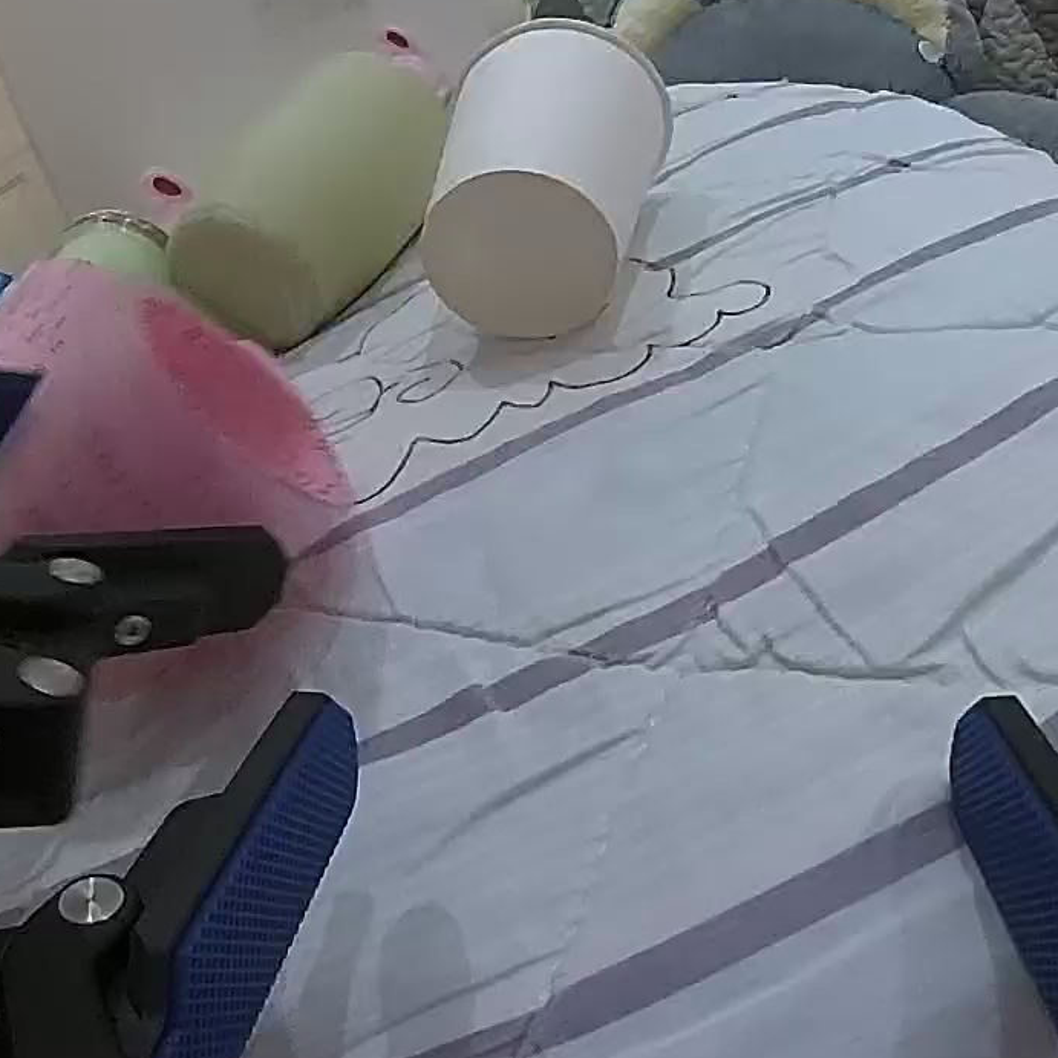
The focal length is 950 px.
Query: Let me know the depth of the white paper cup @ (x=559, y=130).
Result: 0.233 meters
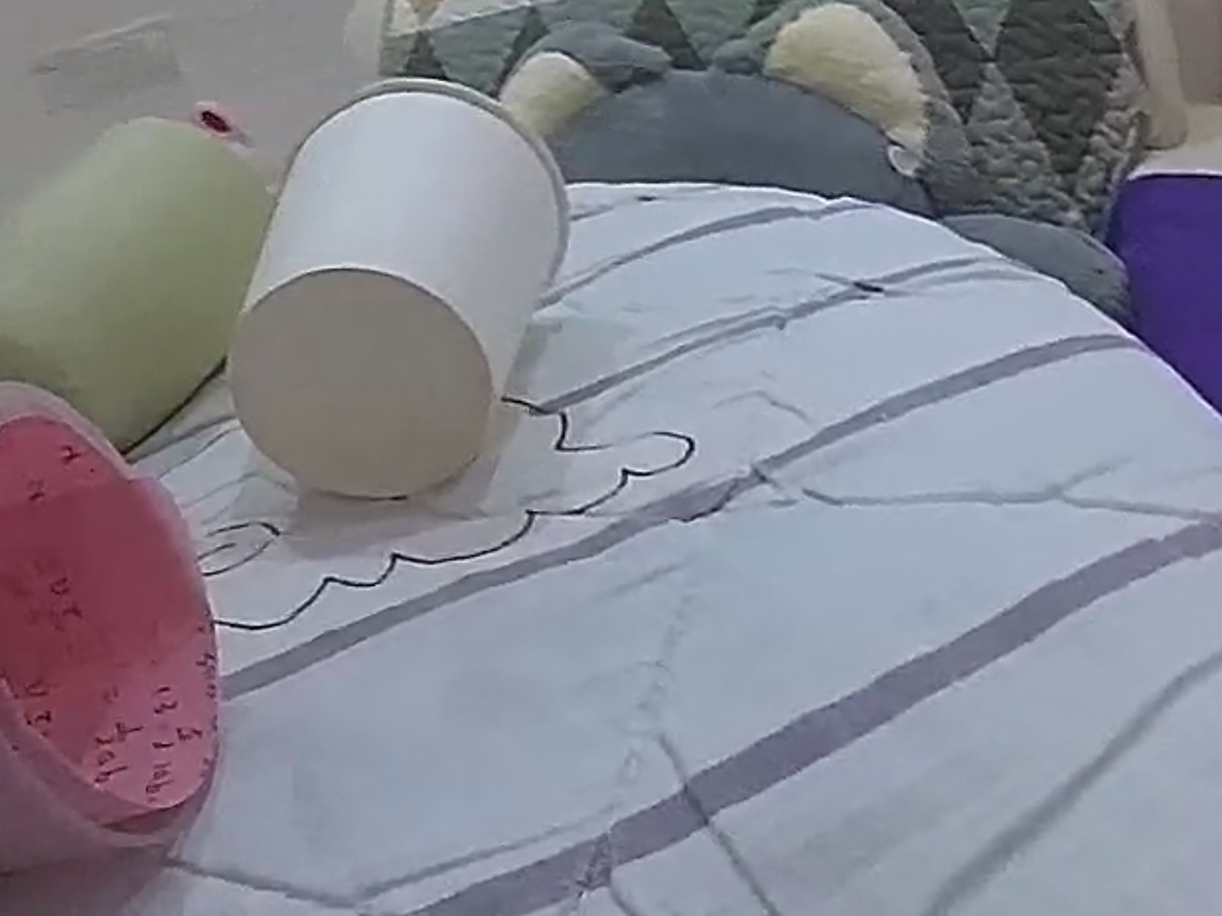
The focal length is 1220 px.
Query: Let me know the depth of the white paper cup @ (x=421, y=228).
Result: 0.225 meters
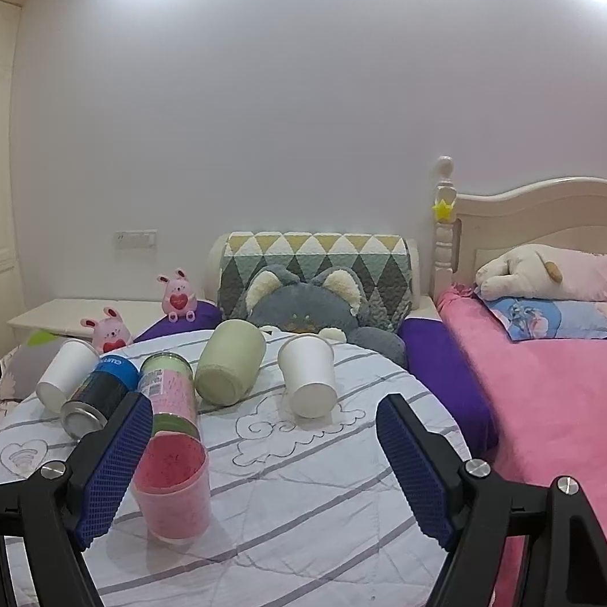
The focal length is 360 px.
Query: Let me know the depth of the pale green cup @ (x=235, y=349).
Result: 0.430 meters
